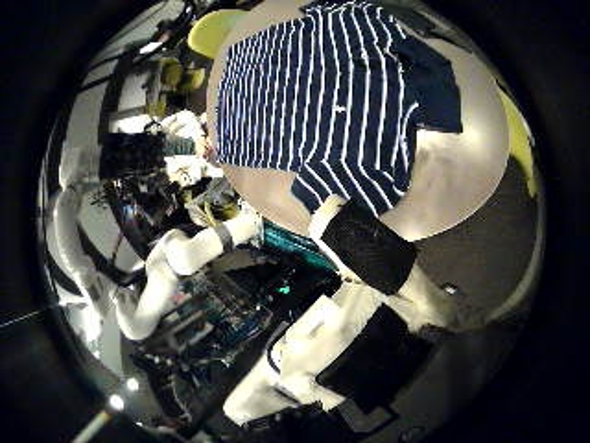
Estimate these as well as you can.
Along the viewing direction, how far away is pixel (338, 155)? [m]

Approximately 0.227 m.

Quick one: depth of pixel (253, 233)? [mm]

Approximately 501 mm.

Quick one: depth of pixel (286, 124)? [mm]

That's 262 mm.

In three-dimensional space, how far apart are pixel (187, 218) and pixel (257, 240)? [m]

1.287 m or so.

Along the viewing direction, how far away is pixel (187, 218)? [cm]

The camera is 133.2 cm from pixel (187, 218).

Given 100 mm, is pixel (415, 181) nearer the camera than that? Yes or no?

No

